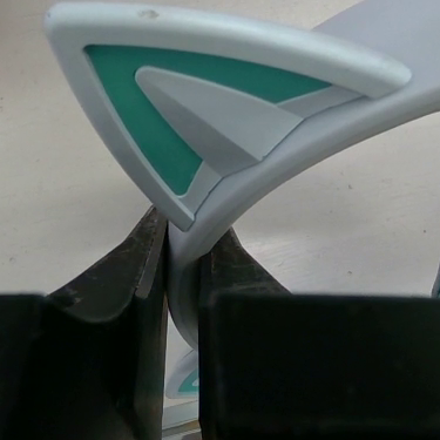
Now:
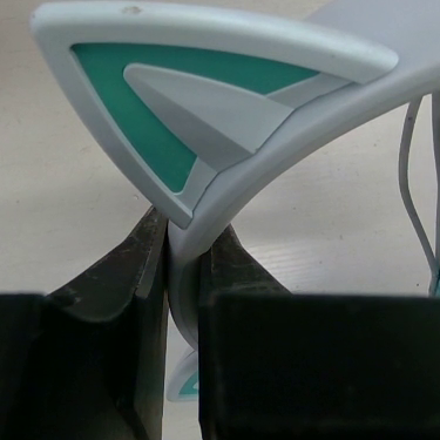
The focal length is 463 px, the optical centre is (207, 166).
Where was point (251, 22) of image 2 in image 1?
moved
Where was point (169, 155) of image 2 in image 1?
moved
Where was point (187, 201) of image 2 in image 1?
moved
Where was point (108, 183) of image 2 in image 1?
hidden
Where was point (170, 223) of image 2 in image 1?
on the gripper
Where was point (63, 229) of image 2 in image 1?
[82, 185]
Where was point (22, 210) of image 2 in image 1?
[42, 168]
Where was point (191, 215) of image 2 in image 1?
moved
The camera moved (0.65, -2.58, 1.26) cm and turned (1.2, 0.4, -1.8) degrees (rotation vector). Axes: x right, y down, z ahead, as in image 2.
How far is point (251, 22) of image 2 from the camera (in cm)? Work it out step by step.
Match in image 1: it moved, so can't triangulate
Estimated depth: about 6.6 cm
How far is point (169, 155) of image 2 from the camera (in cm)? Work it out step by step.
Match in image 1: it moved, so can't triangulate
Estimated depth: about 8.5 cm
